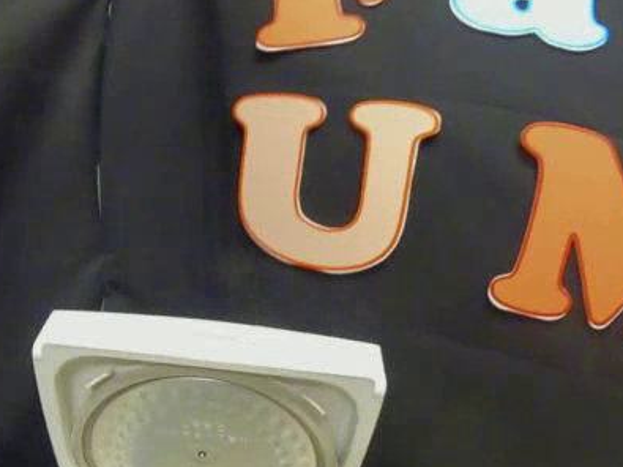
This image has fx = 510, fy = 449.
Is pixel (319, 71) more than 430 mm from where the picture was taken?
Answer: yep
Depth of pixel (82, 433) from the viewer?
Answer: roughly 328 mm
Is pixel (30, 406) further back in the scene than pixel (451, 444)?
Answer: yep
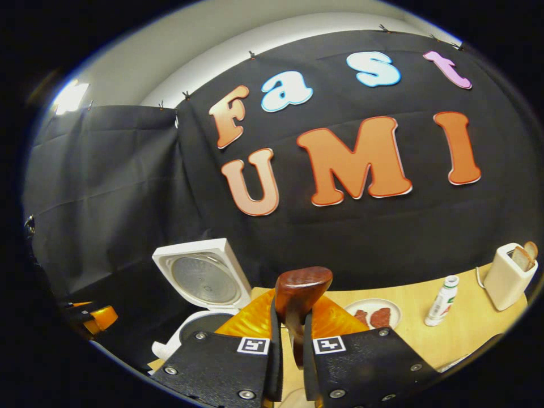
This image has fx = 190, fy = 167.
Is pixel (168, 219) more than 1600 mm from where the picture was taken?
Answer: nope
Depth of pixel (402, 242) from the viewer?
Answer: roughly 511 mm
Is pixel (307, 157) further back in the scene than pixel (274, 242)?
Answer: nope
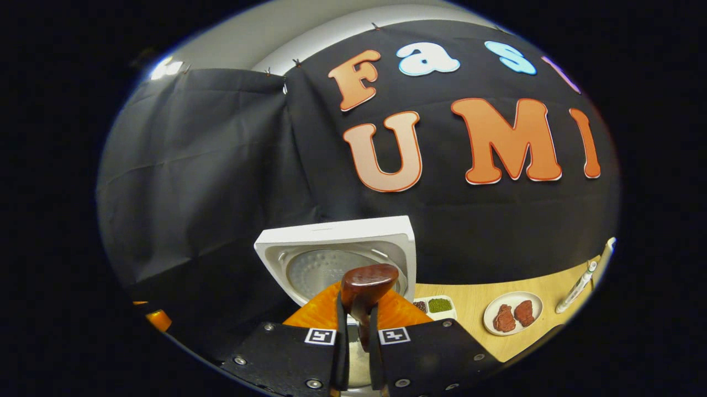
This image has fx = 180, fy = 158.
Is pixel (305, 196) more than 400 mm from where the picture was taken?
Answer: yep
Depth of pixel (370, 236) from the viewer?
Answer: roughly 182 mm
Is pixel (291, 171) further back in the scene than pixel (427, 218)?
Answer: yep
